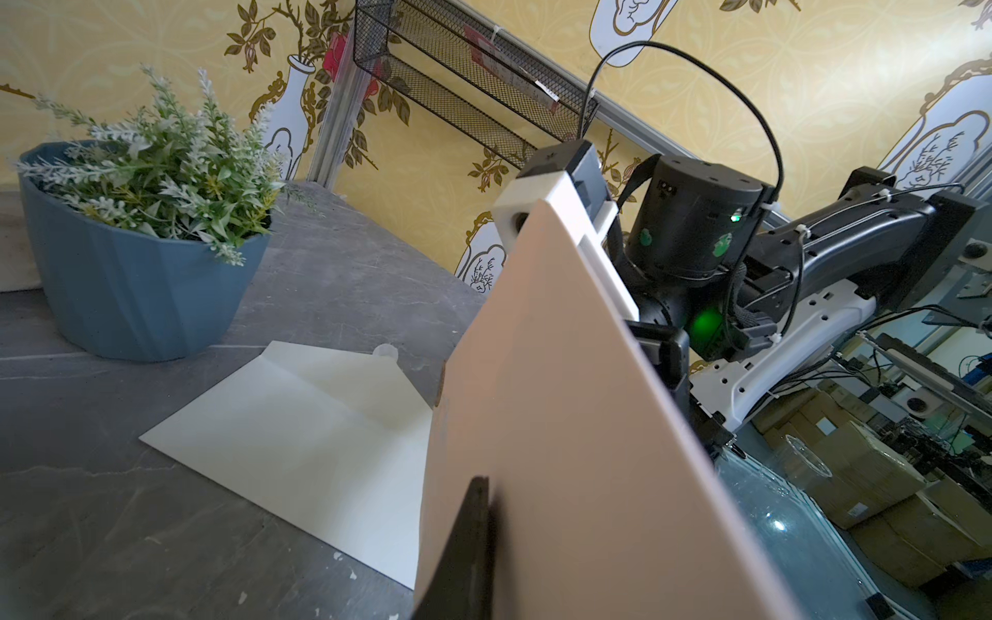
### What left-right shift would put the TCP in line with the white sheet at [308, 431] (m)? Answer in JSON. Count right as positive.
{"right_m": -0.168}

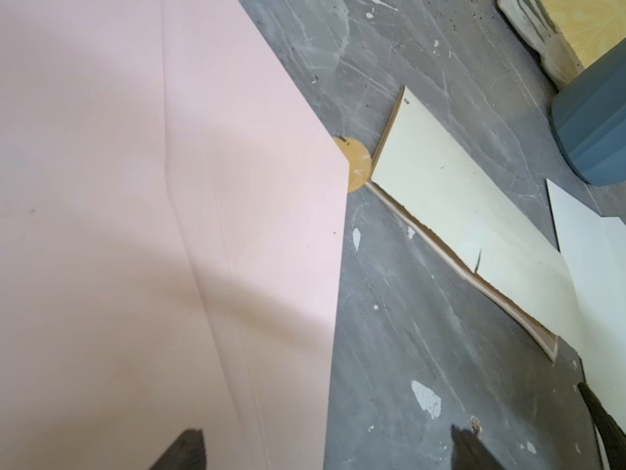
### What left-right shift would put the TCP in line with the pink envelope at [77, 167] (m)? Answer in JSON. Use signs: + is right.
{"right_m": -0.082}

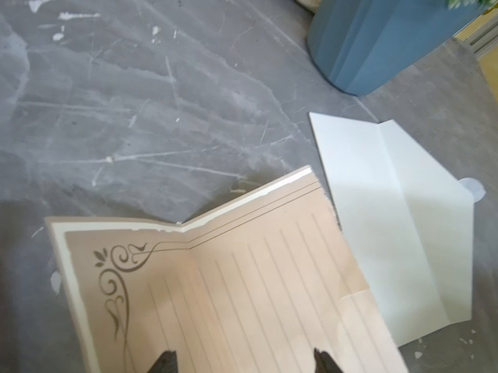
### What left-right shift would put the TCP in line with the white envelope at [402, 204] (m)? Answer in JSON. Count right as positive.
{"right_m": 0.182}

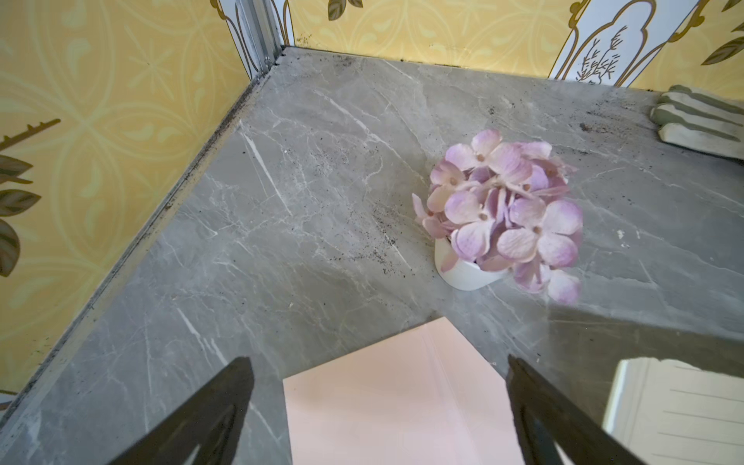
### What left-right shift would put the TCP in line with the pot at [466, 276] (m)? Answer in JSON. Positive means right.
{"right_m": 0.070}

